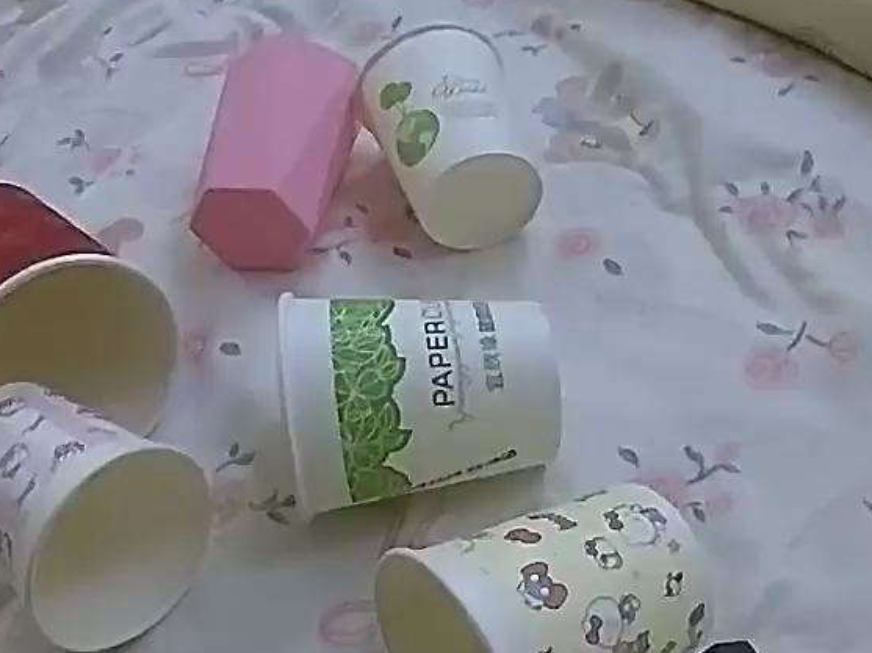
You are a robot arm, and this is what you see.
In a left-to-right scan of the image, is the white patterned cup at <96, 517> met after or before the midpoint?
before
If a reach ended at the white patterned cup at <96, 517> instead of the white-and-green cup at <399, 396>, which way must the arm go to fix it, left or right?
right
In image coordinates where y increases downward, which object has the smaller y value: the white-and-green cup at <399, 396> or the white patterned cup at <96, 517>?
the white-and-green cup
Which way, right or left, is the correct direction to pan the camera to centre the red cup at <27, 298>?
left
Treated as a south-up map, would the red cup at <27, 298> lie to the south of the white-and-green cup at <399, 396>?
yes
From the camera's viewpoint, should the white-and-green cup at <399, 396> be moved right or left to close the sideways gap to the red cup at <27, 298>?
left
